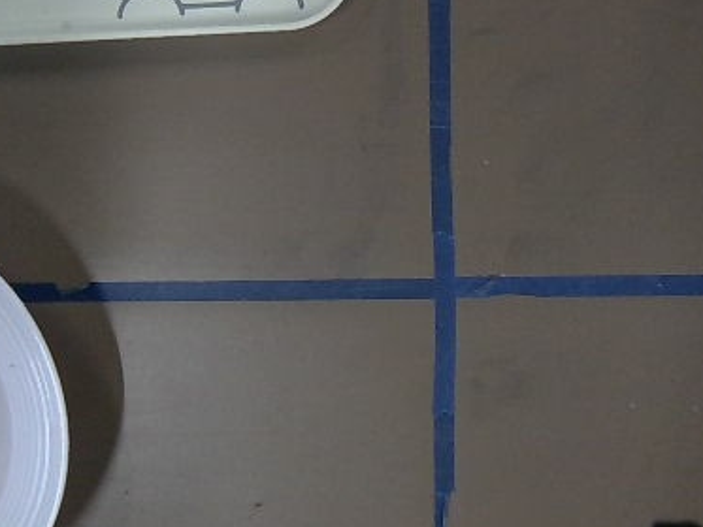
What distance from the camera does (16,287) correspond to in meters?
0.430

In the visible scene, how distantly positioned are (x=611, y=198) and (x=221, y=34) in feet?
0.646

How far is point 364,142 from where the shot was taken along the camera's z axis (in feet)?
1.349

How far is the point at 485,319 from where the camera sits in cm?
42.3

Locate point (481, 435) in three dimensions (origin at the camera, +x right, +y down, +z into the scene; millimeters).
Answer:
(63, 84, 433)

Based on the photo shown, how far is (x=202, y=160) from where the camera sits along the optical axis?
0.416 m

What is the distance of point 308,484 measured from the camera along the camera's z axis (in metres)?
0.441

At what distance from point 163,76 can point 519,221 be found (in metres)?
0.181

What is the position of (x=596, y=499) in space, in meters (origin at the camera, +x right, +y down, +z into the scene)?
(0.119, 0.115, 0.436)

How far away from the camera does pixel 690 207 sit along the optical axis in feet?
1.347

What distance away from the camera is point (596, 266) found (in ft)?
1.368

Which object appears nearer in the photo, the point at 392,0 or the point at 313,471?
the point at 392,0

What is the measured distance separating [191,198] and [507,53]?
0.163m

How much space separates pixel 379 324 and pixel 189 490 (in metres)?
0.129

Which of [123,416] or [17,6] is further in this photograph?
[123,416]

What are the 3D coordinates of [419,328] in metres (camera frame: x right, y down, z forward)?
(0.032, 0.031, 0.425)

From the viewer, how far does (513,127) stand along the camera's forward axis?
1.336ft

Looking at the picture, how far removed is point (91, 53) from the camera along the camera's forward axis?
409 millimetres

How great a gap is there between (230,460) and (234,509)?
2.6cm

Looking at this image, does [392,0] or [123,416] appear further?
[123,416]

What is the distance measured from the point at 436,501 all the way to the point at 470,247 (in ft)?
0.420
